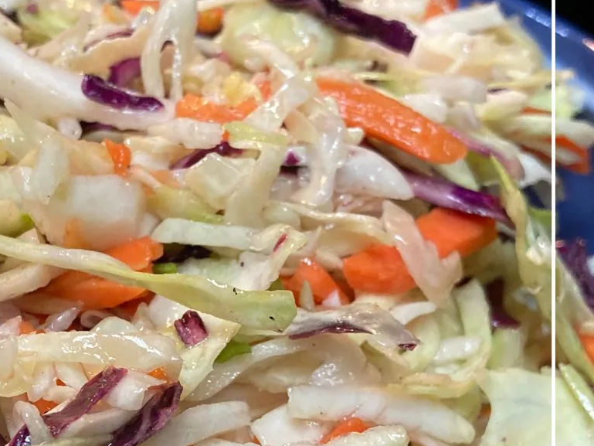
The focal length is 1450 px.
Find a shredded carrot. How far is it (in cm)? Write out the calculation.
Position in the image: (432, 229)
Edges: (347, 281), (493, 220)
Apparent span = √((493 − 347)² + (281 − 220)²) = 158 px
Physical span ≈ 3.8 cm
Depth = focal length × physical span / apparent span = 1450 × 3.8 / 158 = 34.9 cm
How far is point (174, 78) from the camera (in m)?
0.37
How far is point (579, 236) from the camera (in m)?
0.41
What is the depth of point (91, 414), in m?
0.28
